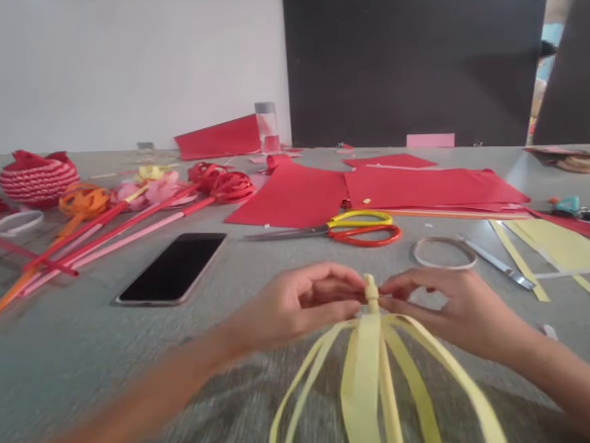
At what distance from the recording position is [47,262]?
500 millimetres

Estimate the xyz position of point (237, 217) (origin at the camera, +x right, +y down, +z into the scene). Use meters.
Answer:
(-0.099, -0.014, 0.591)

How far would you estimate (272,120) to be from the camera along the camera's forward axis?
35.43 inches

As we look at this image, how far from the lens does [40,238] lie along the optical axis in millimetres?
600

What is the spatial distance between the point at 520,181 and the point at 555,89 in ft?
1.498

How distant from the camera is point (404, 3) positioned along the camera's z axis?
78.0 centimetres

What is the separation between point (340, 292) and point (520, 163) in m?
0.773

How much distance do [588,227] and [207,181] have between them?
0.682 meters

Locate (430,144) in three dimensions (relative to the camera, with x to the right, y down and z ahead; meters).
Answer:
(0.429, -0.325, 0.935)

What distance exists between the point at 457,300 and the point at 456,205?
0.370 m

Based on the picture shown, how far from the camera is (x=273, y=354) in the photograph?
0.334 metres

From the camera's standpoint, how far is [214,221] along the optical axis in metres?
0.585

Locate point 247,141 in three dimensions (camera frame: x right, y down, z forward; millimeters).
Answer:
(-145, -328, 971)

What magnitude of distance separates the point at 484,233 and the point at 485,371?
267 mm

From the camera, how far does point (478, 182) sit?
24.37 inches

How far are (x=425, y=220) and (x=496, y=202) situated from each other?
0.515 feet

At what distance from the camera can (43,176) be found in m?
0.667

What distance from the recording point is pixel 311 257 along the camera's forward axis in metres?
0.469
